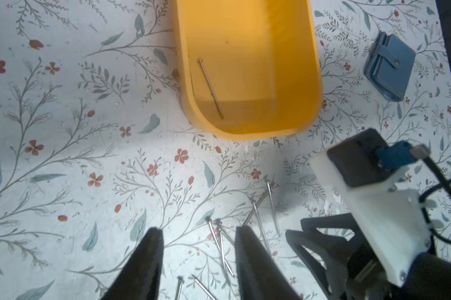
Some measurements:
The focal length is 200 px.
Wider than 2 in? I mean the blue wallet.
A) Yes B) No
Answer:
A) Yes
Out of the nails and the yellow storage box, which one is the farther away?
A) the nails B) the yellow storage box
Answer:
B) the yellow storage box
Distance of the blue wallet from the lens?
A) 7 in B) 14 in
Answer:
B) 14 in
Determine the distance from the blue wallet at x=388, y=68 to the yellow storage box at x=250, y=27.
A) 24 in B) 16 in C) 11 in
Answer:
C) 11 in
